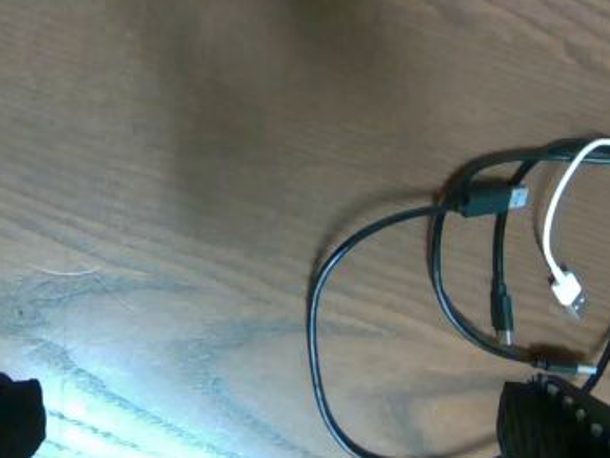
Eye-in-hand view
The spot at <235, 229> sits 29.4 centimetres from the camera.
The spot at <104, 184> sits 28.1 centimetres from the camera.
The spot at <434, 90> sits 32.1 centimetres from the camera.
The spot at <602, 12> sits 34.6 centimetres from the camera.
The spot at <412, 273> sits 31.5 centimetres from the camera.
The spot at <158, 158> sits 28.7 centimetres from the camera.
